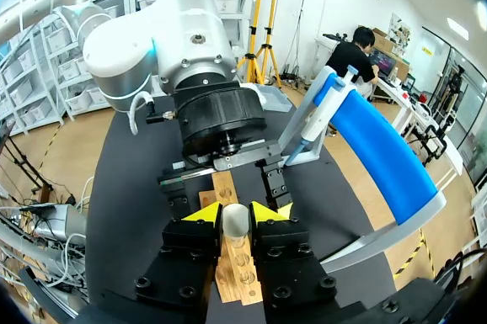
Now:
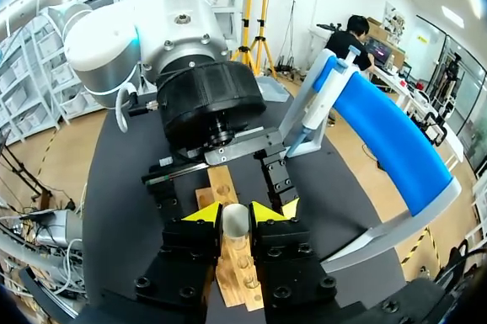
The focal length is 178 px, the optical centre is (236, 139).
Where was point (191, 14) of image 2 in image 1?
[206, 34]
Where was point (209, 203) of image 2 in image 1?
[210, 203]
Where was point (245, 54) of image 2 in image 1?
[251, 61]
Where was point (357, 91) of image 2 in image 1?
[353, 107]
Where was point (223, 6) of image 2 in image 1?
[232, 12]
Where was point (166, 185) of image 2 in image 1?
[178, 186]
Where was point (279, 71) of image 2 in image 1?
[284, 79]
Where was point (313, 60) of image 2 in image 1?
[317, 70]
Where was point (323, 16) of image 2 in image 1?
[329, 26]
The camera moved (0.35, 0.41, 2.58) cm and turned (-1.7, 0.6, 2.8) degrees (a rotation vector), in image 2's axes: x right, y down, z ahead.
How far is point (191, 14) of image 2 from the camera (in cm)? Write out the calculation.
In image 1: (206, 34)
Lens distortion: too large to triangulate
Depth ≈ 13.8 cm
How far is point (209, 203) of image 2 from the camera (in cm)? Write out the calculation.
In image 1: (210, 203)
Lens distortion: small
With the camera's turn undone = (210, 203) rotated by (1.7, -0.6, -2.8) degrees = (211, 198)
Shift in y = 198 - 203 = -5 px, too small to triangulate
Depth ≈ 32.7 cm
